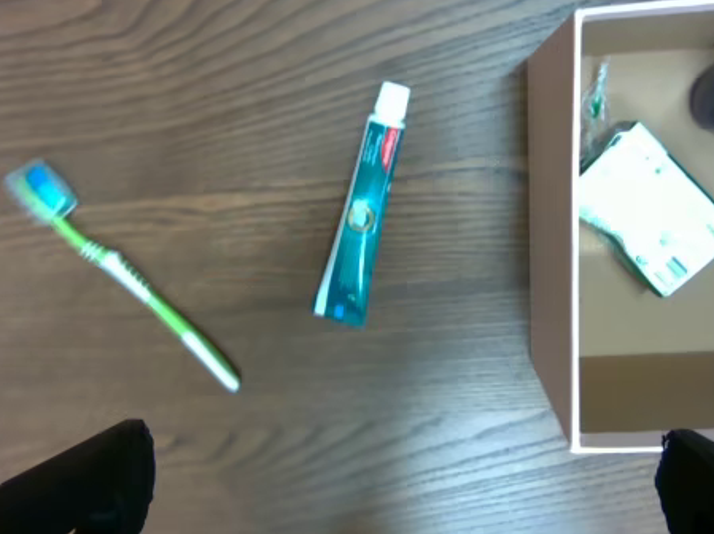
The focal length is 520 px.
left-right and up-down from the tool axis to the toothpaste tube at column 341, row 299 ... 4cm to the left, then 9cm down.
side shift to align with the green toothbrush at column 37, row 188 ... 22cm to the left.
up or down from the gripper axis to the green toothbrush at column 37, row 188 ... Down.
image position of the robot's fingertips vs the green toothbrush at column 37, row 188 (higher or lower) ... Lower.
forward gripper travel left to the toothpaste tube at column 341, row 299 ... 20cm.
